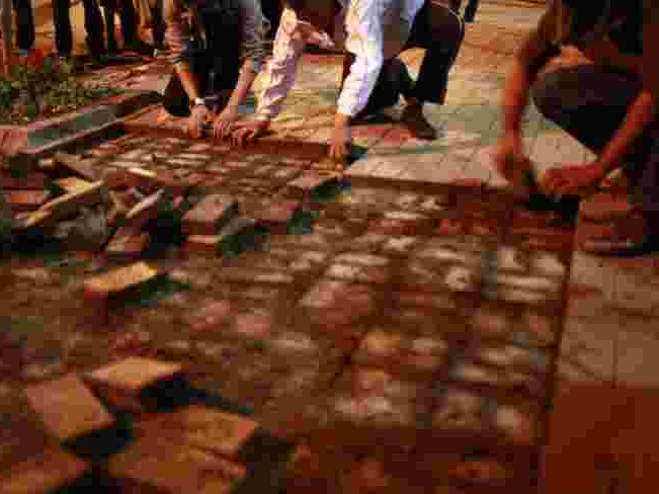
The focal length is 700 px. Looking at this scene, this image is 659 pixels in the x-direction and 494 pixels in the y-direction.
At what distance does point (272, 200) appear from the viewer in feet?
11.6

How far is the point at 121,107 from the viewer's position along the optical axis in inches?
200

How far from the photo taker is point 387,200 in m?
3.64

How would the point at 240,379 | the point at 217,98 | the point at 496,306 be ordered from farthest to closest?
1. the point at 217,98
2. the point at 496,306
3. the point at 240,379

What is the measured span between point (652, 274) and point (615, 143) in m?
0.51

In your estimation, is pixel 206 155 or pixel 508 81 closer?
pixel 508 81

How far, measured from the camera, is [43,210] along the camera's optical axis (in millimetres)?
3061

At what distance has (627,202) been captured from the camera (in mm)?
3169

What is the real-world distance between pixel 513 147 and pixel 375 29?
1.27 m

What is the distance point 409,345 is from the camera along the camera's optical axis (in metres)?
2.29

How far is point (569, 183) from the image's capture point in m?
2.88

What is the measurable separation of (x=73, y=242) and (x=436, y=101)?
2753 mm

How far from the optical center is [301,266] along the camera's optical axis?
2841 millimetres

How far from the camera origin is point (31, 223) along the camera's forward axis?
9.64 ft

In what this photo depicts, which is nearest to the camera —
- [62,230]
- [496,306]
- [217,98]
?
[496,306]

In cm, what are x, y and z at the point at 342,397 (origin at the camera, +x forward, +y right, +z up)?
(201, 4, -43)

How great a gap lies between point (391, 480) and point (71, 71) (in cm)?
498

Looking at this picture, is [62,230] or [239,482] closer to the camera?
[239,482]

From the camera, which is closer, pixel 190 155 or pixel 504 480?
pixel 504 480

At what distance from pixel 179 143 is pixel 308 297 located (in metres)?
2.35

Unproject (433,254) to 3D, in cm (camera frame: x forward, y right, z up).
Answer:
(300, 43, -3)

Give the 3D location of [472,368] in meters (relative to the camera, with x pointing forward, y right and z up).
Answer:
(2.17, 0.43, -0.37)

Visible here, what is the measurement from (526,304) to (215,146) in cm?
255
